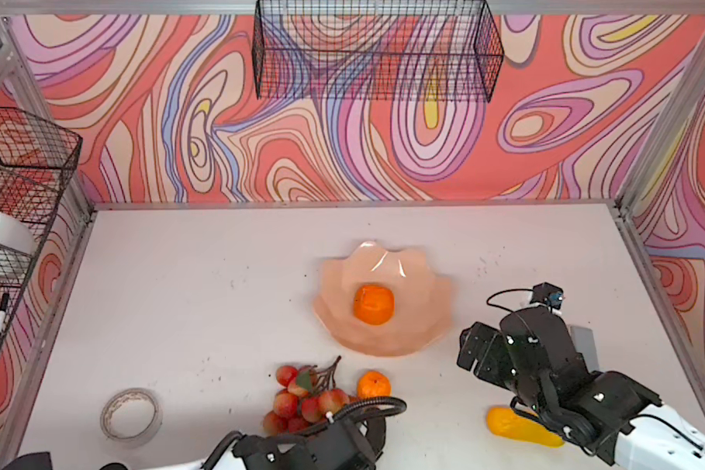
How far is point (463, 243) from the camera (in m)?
1.183
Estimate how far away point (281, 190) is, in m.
1.253
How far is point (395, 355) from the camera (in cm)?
94.6
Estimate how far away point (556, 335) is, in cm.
60.6
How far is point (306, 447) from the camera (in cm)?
63.4
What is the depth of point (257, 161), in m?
1.202
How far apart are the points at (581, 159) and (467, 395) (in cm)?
59.1
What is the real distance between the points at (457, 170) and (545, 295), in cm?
55.1
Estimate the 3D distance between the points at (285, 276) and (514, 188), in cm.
55.9
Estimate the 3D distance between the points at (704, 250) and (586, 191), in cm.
30.9
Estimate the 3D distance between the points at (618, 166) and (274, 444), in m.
1.004
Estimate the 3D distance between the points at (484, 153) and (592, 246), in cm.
29.5
